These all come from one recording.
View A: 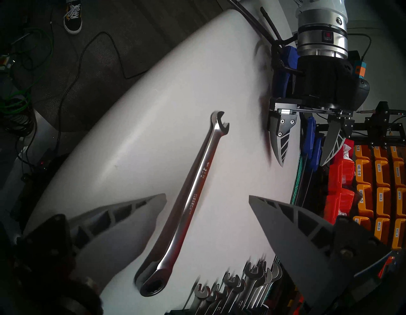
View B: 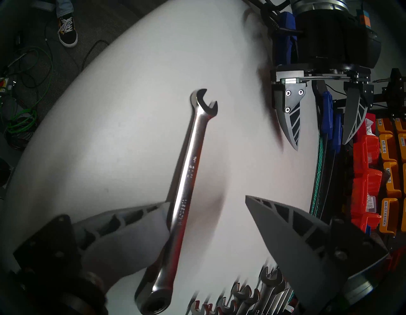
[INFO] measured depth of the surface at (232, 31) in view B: 15cm.
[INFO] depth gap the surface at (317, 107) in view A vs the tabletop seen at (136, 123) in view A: 9cm.
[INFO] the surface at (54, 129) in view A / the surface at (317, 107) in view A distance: 94cm.
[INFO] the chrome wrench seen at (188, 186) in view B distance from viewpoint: 11cm.
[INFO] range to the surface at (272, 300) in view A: 32cm.
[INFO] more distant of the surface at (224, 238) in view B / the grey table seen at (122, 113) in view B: The surface at (224, 238) in view B.
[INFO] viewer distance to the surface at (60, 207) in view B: 6cm.
